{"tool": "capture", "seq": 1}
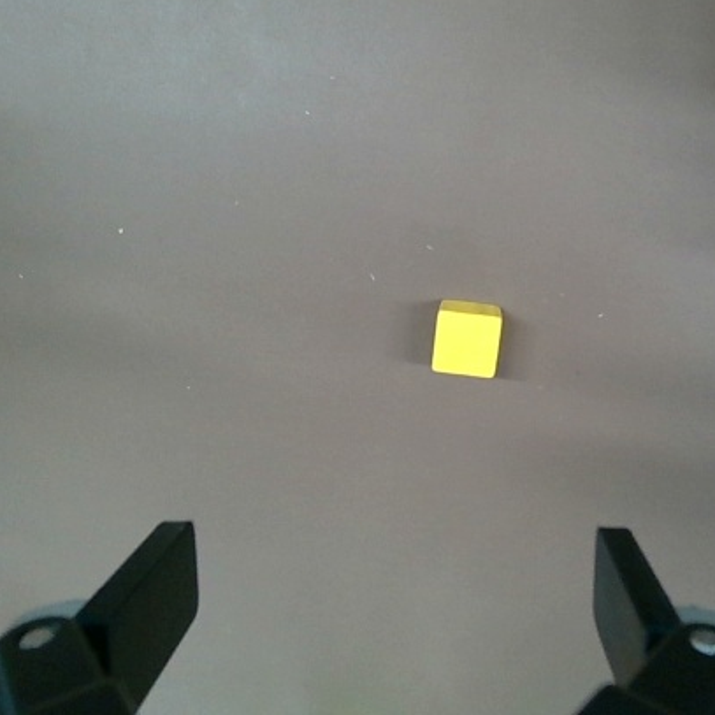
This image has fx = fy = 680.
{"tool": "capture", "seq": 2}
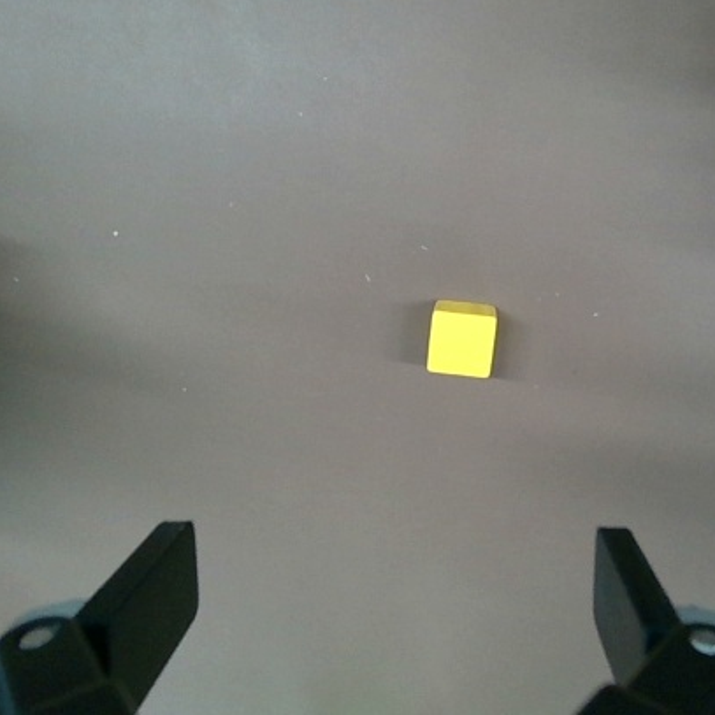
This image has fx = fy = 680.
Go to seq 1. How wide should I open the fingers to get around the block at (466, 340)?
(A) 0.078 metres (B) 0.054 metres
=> (B)
